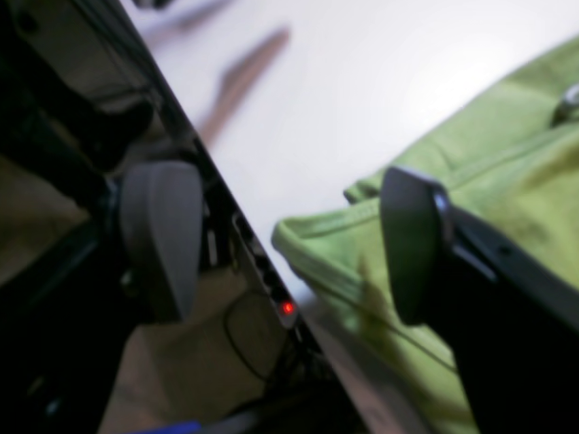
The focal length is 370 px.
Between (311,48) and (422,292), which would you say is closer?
(422,292)

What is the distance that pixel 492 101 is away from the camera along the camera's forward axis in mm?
172

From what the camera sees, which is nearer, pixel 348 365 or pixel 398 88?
pixel 348 365

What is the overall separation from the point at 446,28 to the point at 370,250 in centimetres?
13.2

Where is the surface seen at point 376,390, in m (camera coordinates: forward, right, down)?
(0.145, 0.034, 0.068)

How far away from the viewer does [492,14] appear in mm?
192

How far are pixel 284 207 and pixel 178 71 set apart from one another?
124 millimetres

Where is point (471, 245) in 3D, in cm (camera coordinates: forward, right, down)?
(7.3, 3.6, 0.6)

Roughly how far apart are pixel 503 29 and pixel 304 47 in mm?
103

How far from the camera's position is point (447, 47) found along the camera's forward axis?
193 millimetres

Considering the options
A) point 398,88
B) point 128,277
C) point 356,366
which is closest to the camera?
point 128,277

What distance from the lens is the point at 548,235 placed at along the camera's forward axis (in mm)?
137

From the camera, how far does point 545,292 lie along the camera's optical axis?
6.0cm

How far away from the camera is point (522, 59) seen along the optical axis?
180mm

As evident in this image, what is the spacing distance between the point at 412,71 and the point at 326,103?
0.05m

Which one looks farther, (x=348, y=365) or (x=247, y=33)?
(x=247, y=33)

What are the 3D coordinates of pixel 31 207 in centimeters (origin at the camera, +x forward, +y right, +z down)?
(132.0, -91.7, -3.4)

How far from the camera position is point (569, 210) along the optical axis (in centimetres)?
13.9

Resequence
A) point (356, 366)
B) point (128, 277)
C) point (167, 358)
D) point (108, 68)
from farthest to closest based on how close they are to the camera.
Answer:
point (108, 68) > point (167, 358) > point (356, 366) > point (128, 277)

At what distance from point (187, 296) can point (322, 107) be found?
0.14 metres

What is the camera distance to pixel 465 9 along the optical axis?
197 millimetres

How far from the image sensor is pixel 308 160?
0.630 feet

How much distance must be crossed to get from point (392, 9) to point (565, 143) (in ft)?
0.40
